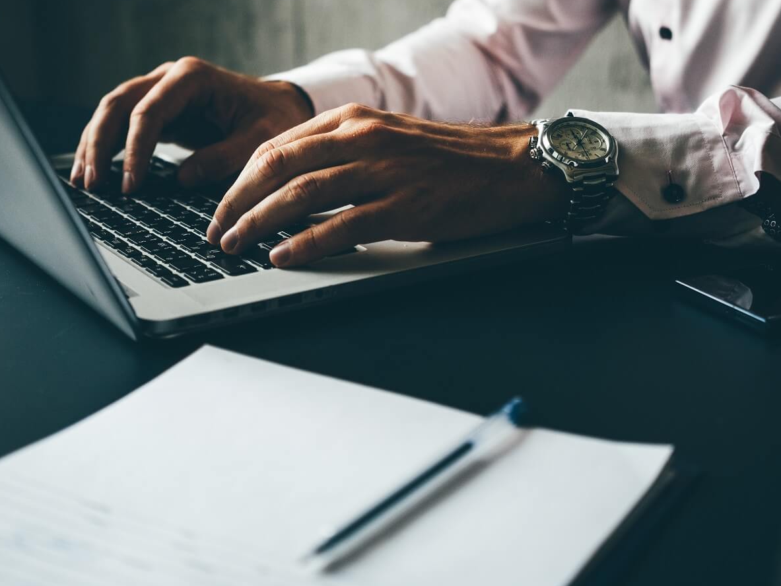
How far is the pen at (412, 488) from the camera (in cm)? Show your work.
Opposite edges: (312, 569), (522, 412)
Real span across the line of sight ~ 10.5 cm
Apparent span = sqrt((522 - 312)**2 + (569 - 412)**2) = 262 px
Focal length ~ 980 px
Depth = focal length * real span / apparent span = 980 * 10.5 / 262 = 39.3 cm
